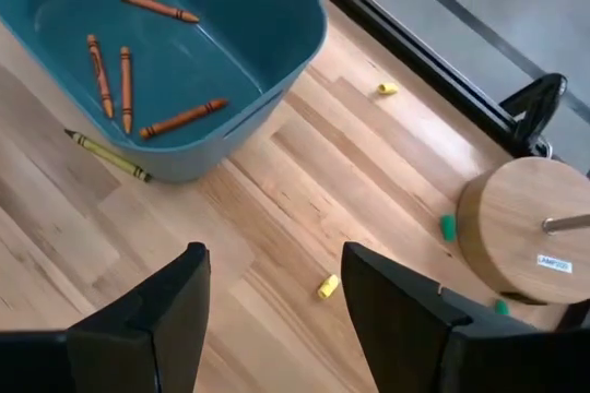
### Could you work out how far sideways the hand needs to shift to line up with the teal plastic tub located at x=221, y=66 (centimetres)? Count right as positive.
-3.9

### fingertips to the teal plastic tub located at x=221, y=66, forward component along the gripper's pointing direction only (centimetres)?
29.8

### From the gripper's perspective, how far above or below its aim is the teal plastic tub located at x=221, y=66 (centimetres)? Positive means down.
-5.4

